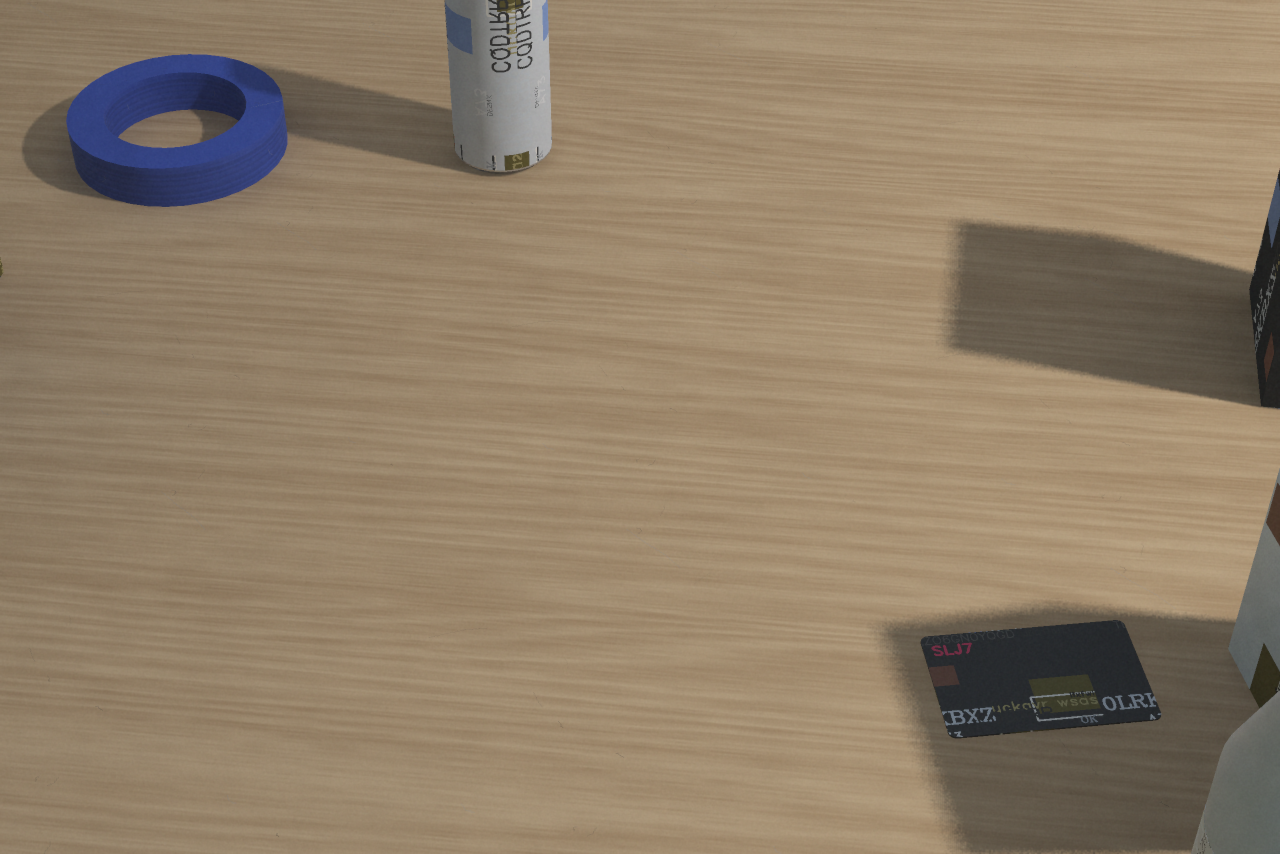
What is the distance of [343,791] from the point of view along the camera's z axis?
0.765 meters

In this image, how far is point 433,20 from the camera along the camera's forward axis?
120.5 cm

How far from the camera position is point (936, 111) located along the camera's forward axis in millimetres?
1130

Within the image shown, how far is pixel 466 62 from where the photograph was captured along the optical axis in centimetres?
103.7

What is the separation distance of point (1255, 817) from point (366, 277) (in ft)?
1.859

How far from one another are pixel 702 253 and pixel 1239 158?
308 millimetres

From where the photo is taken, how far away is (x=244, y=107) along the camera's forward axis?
3.624ft

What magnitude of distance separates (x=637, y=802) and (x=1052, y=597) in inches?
8.07

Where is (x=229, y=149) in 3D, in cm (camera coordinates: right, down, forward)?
(-21.5, -14.6, 105.5)

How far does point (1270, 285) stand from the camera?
0.947m

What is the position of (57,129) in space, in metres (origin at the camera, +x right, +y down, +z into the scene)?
(-0.323, -0.165, 1.113)

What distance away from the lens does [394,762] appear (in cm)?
77.5

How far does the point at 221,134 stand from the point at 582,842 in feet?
1.600

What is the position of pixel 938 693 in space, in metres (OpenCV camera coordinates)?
(0.119, 0.106, 0.802)

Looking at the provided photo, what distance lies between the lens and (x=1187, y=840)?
748 mm

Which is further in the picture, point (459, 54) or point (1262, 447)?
point (459, 54)

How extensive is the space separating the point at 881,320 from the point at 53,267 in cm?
41.7

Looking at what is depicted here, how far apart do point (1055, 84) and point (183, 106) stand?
49.5 centimetres

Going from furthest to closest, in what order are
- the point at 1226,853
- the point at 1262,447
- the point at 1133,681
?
the point at 1262,447
the point at 1133,681
the point at 1226,853

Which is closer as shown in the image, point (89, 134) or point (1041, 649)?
point (1041, 649)

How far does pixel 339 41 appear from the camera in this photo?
1186 mm

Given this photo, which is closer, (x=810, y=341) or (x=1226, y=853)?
(x=1226, y=853)

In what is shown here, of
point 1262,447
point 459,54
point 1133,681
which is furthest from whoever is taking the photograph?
point 459,54
